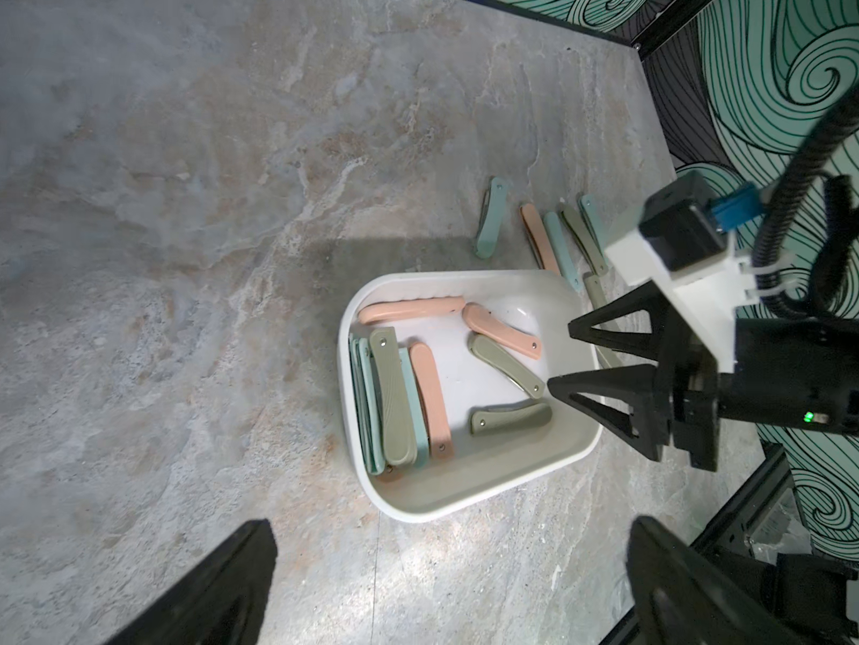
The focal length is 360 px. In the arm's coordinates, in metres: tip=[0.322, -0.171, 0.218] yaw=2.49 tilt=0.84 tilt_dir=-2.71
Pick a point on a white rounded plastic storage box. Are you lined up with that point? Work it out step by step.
White rounded plastic storage box: at (530, 299)
Where the gripper would land if it went straight down: (318, 464)
Offset right in the image ~ 0.209 m
Offset up in the image ~ 0.152 m
Image right, in the arm's axes = (cos(yaw), sin(yaw)) = (cos(2.49), sin(2.49)) = (-0.795, 0.606)
Image up, in the arm's axes = (-sin(yaw), cos(yaw)) = (-0.606, -0.795)
Move = offset right * image right + offset up * image up = 0.209 * (-0.795, 0.606) + 0.152 * (-0.606, -0.795) = (-0.258, 0.006) m
Target = tip + move = (0.322, -0.171) + (-0.258, 0.006) = (0.064, -0.165) m
Distance to move = sqrt((-0.258)**2 + 0.006**2) = 0.258 m
Lined up (within 0.02 m)? 0.258 >= 0.02, so no
